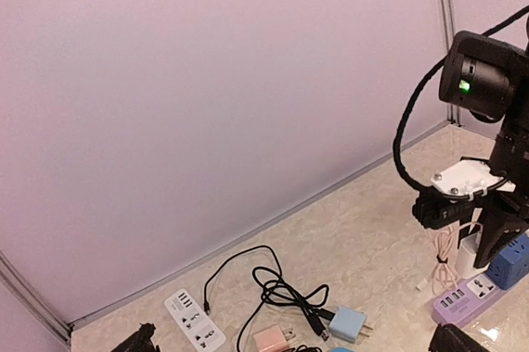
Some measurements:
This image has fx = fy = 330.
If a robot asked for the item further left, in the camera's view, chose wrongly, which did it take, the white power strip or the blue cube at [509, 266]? the blue cube
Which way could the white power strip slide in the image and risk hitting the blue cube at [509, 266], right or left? right
